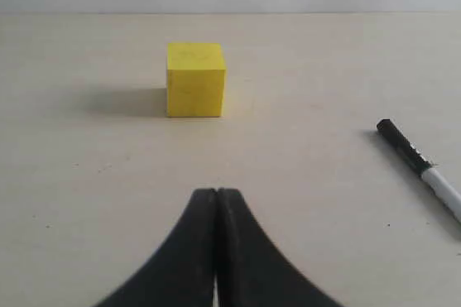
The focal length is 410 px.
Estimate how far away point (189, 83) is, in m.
0.413
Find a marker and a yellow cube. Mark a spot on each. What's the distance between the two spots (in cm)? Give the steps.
Marker: pixel (429, 177), depth ≈ 38.0 cm
Yellow cube: pixel (195, 79), depth ≈ 41.0 cm
Difference in the image plane ≈ 23.7 cm
Depth difference = 41.0 − 38.0 = 3.0 cm
Total distance = √(difference in the image plane² + depth difference²) = √(23.7² + 3.0²) = 23.9 cm
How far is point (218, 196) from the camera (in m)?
0.110
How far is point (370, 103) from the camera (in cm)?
50.0
